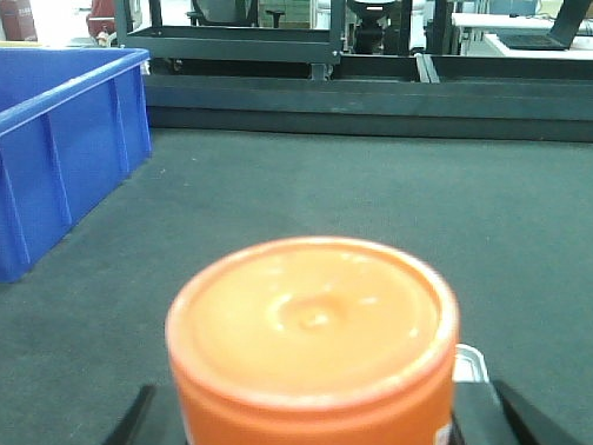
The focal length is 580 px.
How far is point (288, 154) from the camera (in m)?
1.001
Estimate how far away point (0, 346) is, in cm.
53.7
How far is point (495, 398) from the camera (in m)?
0.099
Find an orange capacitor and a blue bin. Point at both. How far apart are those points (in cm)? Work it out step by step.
Orange capacitor: at (313, 390), depth ≈ 7.5 cm
Blue bin: at (21, 154), depth ≈ 61.9 cm
Gap in the image plane ≈ 33.6 cm
Depth gap = 61.9 - 7.5 = 54.4 cm
Distance = √(gap in the image plane² + depth gap²) = √(33.6² + 54.4²) = 63.9 cm
